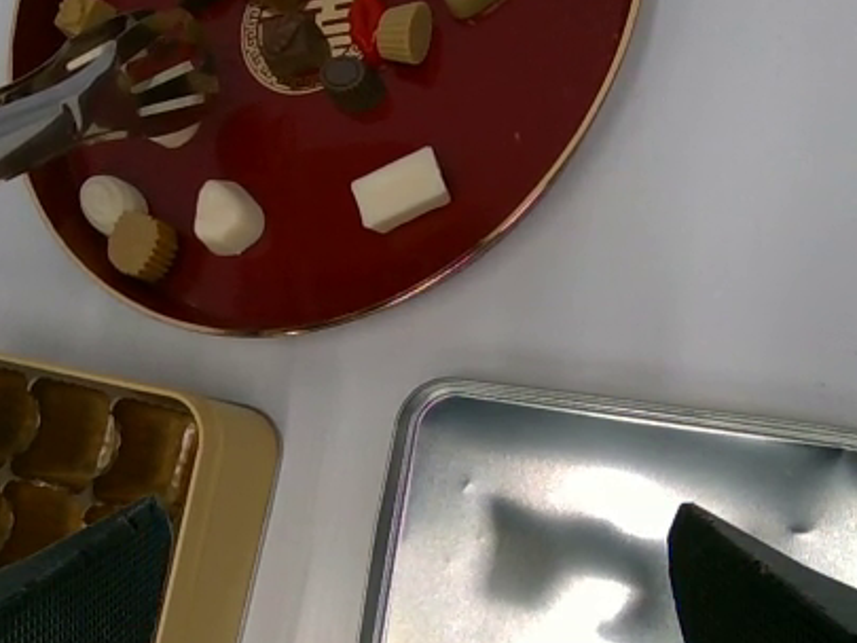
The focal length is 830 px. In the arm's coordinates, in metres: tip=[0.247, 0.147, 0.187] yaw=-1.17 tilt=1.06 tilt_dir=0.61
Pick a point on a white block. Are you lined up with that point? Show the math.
White block: at (407, 191)
Spot straight below the gripper: (583, 539)
Gap right in the picture ≈ -0.063 m
Gap up in the picture ≈ 0.136 m
Picture right, in the arm's axes = (cos(yaw), sin(yaw)) = (cos(-1.17), sin(-1.17)) = (0.390, -0.921)
Picture up, in the arm's axes = (-sin(yaw), cos(yaw)) = (0.921, 0.390)
Move = gap right × picture right + gap up × picture up = -0.063 × (0.390, -0.921) + 0.136 × (0.921, 0.390) = (0.101, 0.111) m
New position = tip + move = (0.247, 0.147) + (0.101, 0.111) = (0.348, 0.258) m
Length of the move = √(0.101² + 0.111²) = 0.150 m
Lined up (within 0.02 m)? 0.150 ≥ 0.02, so no
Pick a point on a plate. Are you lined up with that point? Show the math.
Plate: at (508, 87)
Spot straight below the gripper: (583, 539)
Gap right in the picture ≈ -0.025 m
Gap up in the picture ≈ 0.182 m
Picture right, in the arm's axes = (cos(yaw), sin(yaw)) = (cos(-1.17), sin(-1.17)) = (0.390, -0.921)
Picture up, in the arm's axes = (-sin(yaw), cos(yaw)) = (0.921, 0.390)
Move = gap right × picture right + gap up × picture up = -0.025 × (0.390, -0.921) + 0.182 × (0.921, 0.390) = (0.158, 0.094) m
New position = tip + move = (0.247, 0.147) + (0.158, 0.094) = (0.405, 0.241) m
Length of the move = √(0.158² + 0.094²) = 0.184 m
Lined up (within 0.02 m)? 0.184 ≥ 0.02, so no
